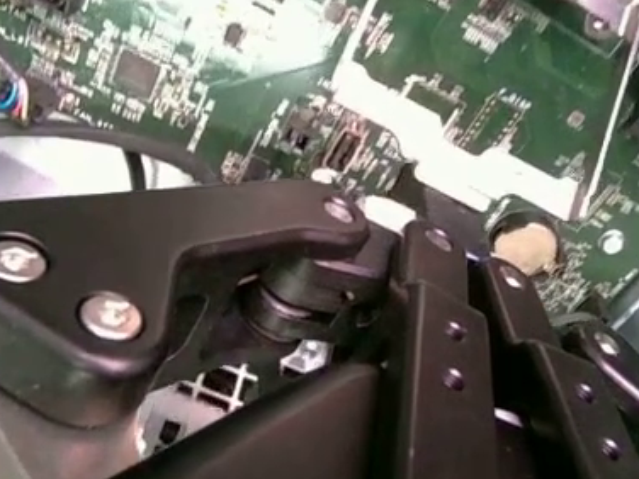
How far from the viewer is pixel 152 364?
2.84 inches

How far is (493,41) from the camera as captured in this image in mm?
172

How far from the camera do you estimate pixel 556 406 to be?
0.086m

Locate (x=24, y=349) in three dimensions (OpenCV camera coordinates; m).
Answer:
(-0.029, 0.011, 0.068)

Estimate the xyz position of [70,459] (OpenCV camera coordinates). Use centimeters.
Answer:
(-2.5, 2.2, 6.9)

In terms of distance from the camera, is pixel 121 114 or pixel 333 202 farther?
pixel 121 114

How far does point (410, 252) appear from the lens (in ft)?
0.366

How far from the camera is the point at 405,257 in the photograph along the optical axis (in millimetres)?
110

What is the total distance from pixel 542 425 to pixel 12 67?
0.153 m

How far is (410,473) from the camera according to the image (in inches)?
2.54

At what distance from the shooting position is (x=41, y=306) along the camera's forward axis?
0.070 metres

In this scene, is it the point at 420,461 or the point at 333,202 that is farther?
the point at 333,202

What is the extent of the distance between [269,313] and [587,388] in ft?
0.162

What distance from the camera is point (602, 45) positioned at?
0.169m

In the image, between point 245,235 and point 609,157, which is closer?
point 245,235

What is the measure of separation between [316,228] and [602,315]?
139mm

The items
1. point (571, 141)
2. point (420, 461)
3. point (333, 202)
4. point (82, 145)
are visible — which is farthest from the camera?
point (82, 145)

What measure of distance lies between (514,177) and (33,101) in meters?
0.132

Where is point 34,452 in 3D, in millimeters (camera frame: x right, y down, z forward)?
(-28, 21, 68)

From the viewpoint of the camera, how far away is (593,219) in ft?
0.653

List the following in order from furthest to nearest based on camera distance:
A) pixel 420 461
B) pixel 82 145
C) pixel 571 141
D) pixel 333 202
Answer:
pixel 82 145 → pixel 571 141 → pixel 333 202 → pixel 420 461

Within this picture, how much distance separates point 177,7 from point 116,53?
0.073 ft

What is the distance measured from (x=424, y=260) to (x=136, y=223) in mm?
46
